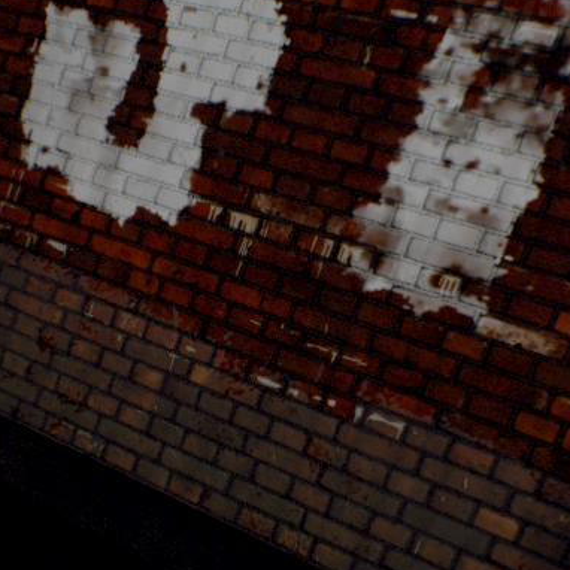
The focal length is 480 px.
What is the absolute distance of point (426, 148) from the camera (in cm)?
189

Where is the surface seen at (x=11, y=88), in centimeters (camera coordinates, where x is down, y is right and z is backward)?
(-90, -127, -220)

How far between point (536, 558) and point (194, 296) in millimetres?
1556

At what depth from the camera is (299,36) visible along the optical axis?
2016 mm

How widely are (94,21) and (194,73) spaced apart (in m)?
0.55

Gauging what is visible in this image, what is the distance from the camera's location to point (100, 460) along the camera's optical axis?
1.91 metres

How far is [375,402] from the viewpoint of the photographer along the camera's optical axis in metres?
1.79

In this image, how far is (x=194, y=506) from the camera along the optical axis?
6.00ft

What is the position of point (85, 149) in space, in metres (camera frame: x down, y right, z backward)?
(-0.58, -0.89, -2.10)

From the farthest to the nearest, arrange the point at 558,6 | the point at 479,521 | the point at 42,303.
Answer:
the point at 42,303 > the point at 558,6 > the point at 479,521

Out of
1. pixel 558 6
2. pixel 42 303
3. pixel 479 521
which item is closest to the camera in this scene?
pixel 479 521

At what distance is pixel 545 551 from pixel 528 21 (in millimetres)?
1841

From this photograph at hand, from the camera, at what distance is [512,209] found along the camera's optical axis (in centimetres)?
181

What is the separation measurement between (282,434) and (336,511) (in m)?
0.35

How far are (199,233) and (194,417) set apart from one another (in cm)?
75

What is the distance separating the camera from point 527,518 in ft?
5.46

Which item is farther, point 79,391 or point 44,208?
point 44,208

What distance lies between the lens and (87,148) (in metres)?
2.10

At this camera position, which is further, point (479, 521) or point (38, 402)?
point (38, 402)

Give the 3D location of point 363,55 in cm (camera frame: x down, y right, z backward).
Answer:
(-85, 28, -197)

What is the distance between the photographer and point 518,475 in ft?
5.54

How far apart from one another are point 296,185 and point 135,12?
3.48 ft
